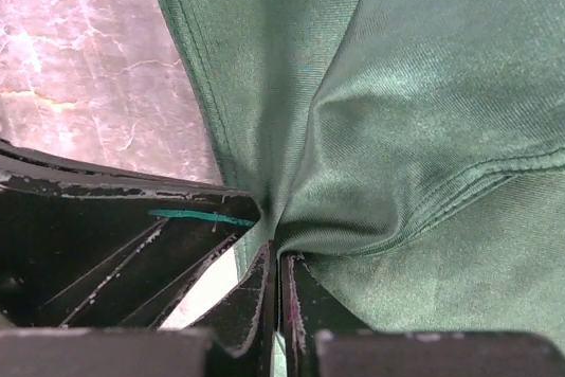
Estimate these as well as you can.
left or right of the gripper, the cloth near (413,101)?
Right

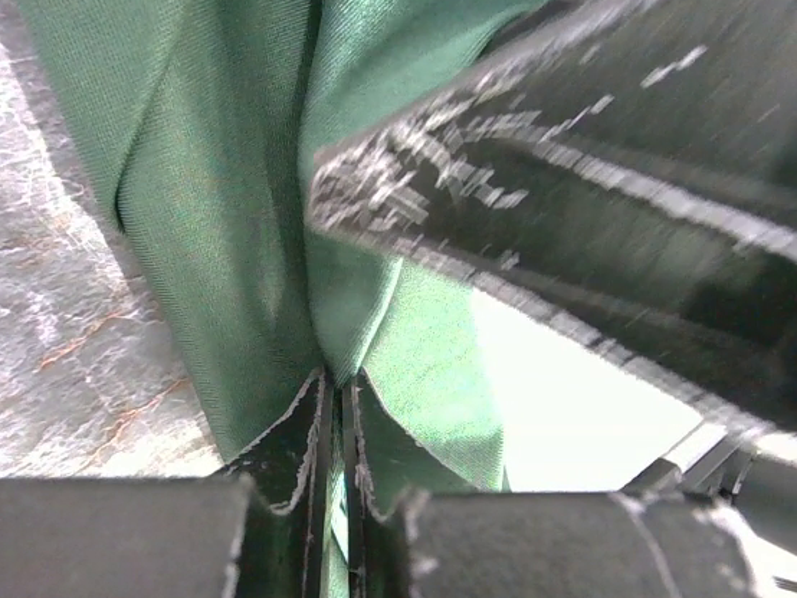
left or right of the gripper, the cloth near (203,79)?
Left

